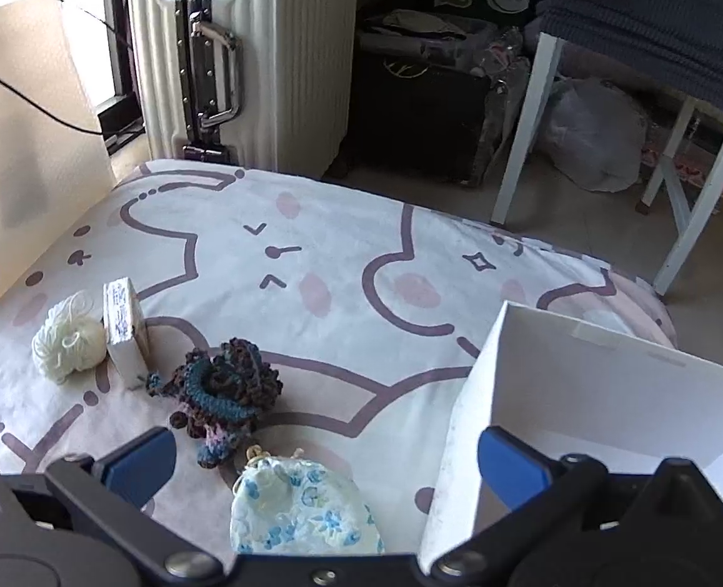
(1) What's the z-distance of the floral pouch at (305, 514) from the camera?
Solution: Around 25.3 centimeters.
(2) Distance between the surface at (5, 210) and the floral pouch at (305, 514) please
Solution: Around 46.4 centimeters.
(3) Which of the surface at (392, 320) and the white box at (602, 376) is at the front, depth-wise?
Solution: The white box at (602, 376).
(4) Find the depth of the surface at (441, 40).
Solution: Around 81.1 centimeters.
